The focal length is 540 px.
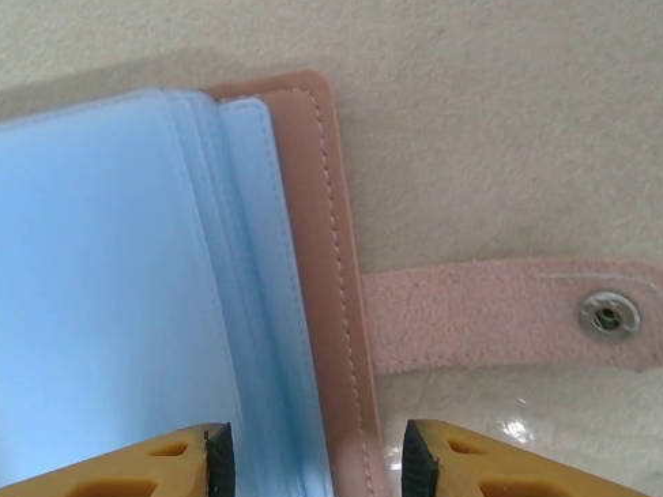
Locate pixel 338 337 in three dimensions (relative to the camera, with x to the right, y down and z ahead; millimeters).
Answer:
(1, 18, 110)

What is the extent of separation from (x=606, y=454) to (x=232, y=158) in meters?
0.10

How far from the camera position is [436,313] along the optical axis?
11.2cm

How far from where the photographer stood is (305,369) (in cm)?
10.8

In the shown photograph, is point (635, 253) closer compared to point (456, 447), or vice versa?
point (456, 447)

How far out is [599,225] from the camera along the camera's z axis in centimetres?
10.9

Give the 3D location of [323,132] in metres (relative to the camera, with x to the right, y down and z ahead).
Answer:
(-0.002, -0.023, 0.106)

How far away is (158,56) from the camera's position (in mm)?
106

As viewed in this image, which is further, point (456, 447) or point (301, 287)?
point (301, 287)

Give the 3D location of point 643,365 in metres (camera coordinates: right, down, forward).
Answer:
(0.065, 0.025, 0.113)

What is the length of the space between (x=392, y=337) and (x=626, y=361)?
49mm

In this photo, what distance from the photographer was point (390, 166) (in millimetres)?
108

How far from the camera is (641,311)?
112mm

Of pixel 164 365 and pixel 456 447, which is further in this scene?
pixel 164 365

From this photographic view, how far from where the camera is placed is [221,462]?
0.09 meters

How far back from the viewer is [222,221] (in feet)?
0.33

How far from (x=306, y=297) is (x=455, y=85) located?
0.168 feet

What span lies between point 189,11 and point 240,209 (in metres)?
0.04

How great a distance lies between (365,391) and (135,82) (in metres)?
0.08

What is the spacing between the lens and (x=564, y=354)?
11.3cm
